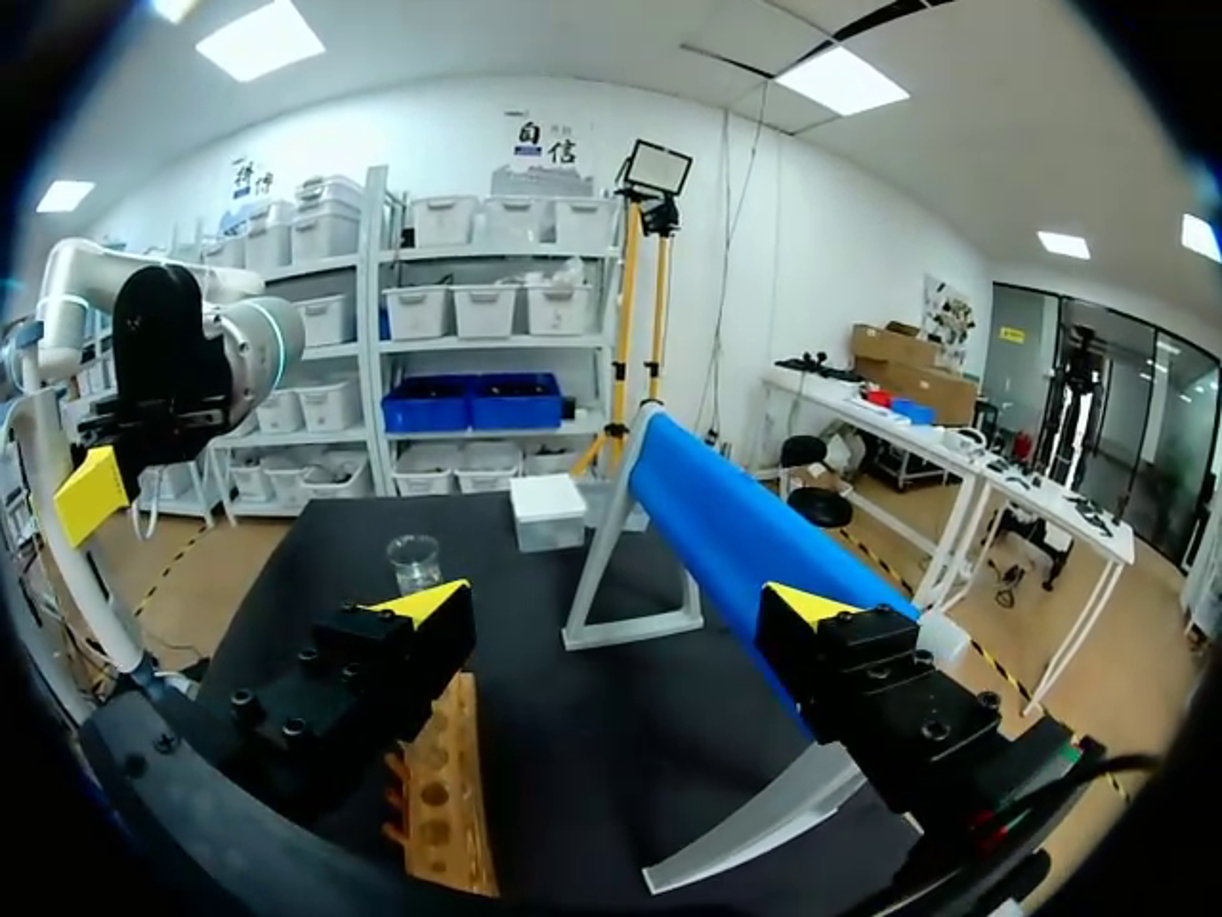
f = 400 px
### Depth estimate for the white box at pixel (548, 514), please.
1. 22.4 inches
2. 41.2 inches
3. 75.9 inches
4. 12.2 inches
1

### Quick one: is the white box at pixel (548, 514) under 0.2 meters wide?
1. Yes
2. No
1

